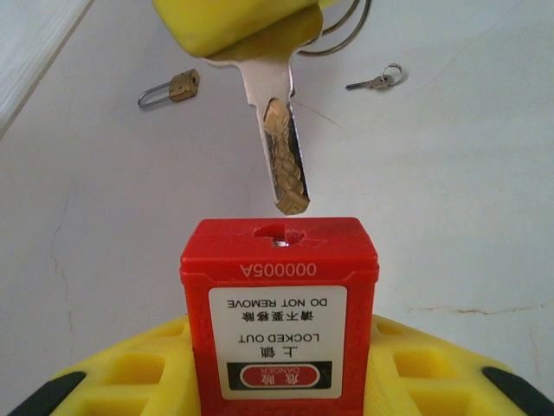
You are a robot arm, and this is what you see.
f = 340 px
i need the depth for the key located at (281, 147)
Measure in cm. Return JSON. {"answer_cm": 7.0}
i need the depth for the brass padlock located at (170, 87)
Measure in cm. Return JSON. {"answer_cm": 33.7}
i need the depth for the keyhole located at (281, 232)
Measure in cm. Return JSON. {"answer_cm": 7.6}
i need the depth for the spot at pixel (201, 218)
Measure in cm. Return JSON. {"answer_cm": 26.4}
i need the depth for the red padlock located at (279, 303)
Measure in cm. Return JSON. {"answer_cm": 6.7}
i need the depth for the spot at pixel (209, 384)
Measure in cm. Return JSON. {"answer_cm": 7.4}
